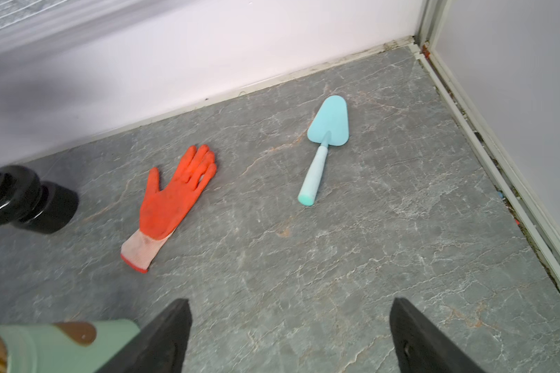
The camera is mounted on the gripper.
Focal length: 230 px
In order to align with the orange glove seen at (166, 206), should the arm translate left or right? left
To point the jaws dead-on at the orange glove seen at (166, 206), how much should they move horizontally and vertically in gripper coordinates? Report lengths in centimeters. left by 22.0, down by 13.7
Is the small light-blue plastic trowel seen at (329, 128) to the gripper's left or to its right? right
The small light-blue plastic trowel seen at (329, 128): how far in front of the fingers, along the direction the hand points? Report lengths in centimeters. 34.7
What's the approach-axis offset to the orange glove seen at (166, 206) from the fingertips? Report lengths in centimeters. 29.1
